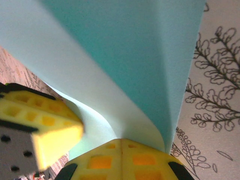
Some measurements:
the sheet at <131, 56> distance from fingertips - 58 mm
